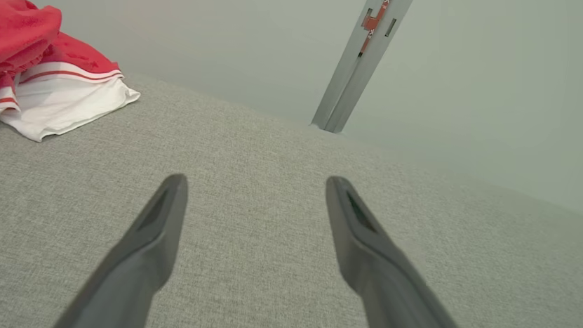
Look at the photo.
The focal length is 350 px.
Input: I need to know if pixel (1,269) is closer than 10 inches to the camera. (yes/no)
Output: Yes.
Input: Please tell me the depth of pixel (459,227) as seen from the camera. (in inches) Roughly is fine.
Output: Roughly 15 inches from the viewpoint.
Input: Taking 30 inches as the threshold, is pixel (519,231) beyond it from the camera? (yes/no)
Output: No.
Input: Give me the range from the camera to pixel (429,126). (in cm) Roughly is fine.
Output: Pixel (429,126) sits about 82 centimetres away.
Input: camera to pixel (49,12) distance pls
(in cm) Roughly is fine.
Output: 29 centimetres, roughly.
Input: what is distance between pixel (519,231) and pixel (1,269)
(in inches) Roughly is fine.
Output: Best guess: 20 inches.
